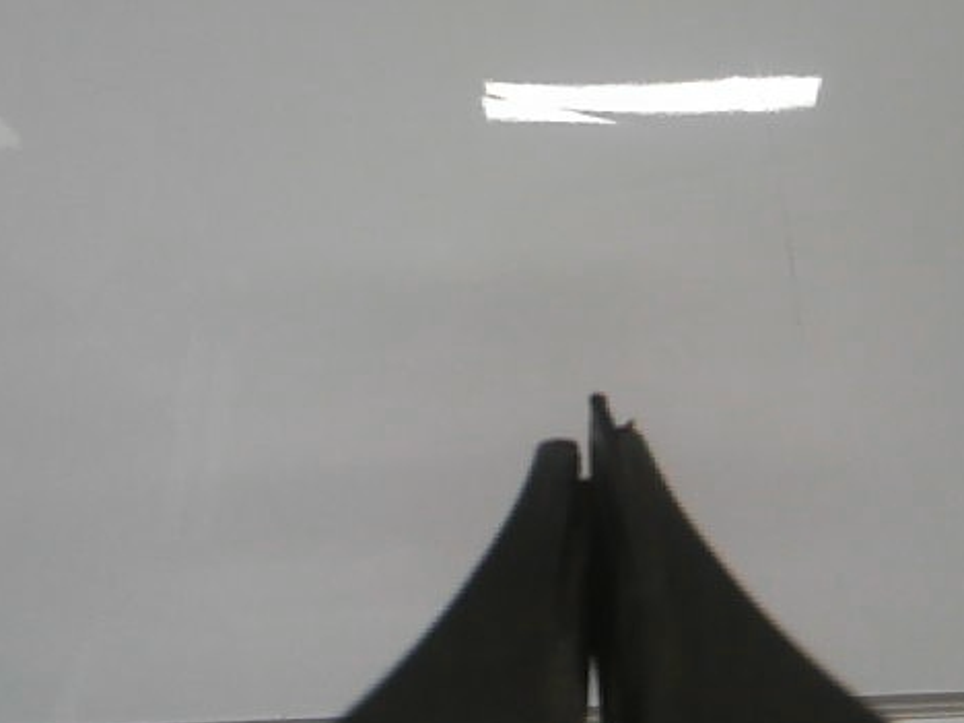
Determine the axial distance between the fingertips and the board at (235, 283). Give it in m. 0.215
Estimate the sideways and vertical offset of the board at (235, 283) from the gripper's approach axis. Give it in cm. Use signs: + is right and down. [-11.9, 6.4]
